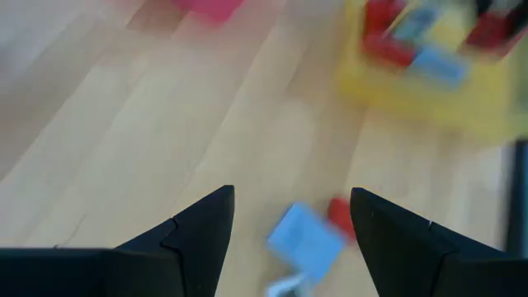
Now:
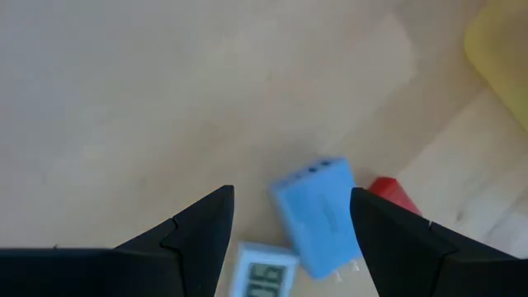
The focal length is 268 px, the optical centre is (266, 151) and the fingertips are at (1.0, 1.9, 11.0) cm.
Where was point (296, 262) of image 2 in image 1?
[304, 277]
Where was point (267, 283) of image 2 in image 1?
out of view
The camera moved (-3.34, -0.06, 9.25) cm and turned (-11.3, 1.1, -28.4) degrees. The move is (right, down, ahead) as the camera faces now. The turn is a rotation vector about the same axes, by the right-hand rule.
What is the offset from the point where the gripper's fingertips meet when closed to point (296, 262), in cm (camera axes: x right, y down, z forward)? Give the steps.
Match in image 1: (304, 277)
Lens distortion: small
Without the rotation = (304, 277) rotated by (11.3, -1.1, 28.4) degrees = (249, 220)
Shift in x = 249 - 296 = -47 px
Pixels from centre = 249 - 266 = -17 px
Depth = (focal length × move right - pixels from centre × move ahead) / shift = (268 × (-3.34) - (-17) × 9.25) / (-47) = (-895.12 - (-157.25)) / (-47) = -737.87 / (-47) = 15.7 cm
Right of the camera = (x - centre x) × depth / focal length = (296 - 266) × 15.7 / 268 = 1.8 cm
Down from the camera = (y - centre y) × depth / focal length = (262 - 151) × 15.7 / 268 = 6.5 cm
Offset = (right, down, depth) - fingertips = (1.8, 6.5, 15.7) - (1.0, 1.9, 11.0) = (0.8, 4.6, 4.7) cm
Between the fingers? no
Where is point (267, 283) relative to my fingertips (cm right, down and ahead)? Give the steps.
Match in image 1: out of view, so can't triangulate
Depth by eye ≈ 15.4 cm
Right of the camera = (x - centre x) × depth / focal length = (267 - 266) × 15.4 / 268 = 0.1 cm
Down from the camera = (y - centre y) × depth / focal length = (283 - 151) × 15.4 / 268 = 7.6 cm
Offset = (right, down, depth) - fingertips = (0.1, 7.6, 15.4) - (1.0, 1.9, 11.0) = (-0.9, 5.7, 4.4) cm
Between the fingers? no
